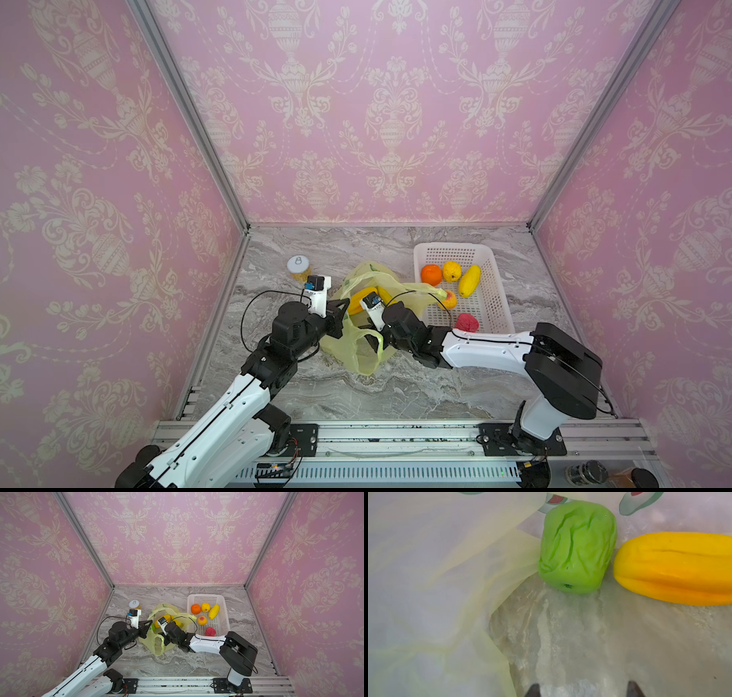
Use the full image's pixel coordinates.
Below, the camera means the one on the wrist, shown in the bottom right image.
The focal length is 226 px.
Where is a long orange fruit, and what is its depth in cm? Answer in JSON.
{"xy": [695, 568], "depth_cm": 17.3}
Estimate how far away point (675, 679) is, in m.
0.179
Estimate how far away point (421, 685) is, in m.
0.205
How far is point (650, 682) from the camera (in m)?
0.180
